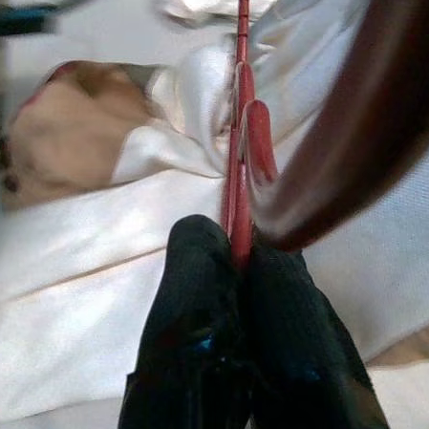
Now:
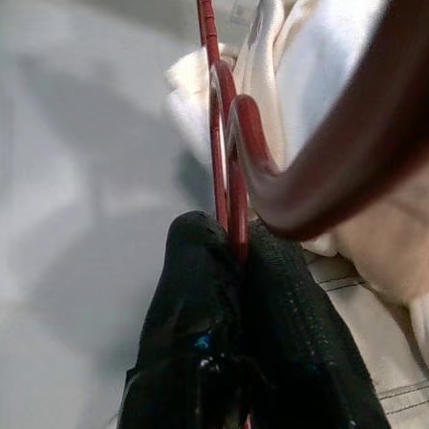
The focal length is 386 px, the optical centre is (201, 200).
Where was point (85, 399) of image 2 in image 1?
out of view
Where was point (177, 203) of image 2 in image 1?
hidden
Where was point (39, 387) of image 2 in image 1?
out of view
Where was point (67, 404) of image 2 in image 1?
out of view
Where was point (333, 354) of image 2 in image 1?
on the gripper
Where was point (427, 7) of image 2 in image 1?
on the gripper
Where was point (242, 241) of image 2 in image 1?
on the gripper
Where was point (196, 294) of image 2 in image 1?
on the gripper
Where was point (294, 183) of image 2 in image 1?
on the gripper
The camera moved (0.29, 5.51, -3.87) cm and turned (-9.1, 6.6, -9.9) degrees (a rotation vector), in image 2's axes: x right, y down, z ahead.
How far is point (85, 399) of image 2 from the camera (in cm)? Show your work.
In image 1: out of view, so can't triangulate
Depth: about 20.2 cm
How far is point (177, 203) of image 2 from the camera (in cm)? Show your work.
In image 1: hidden, so can't triangulate
Depth: about 27.5 cm
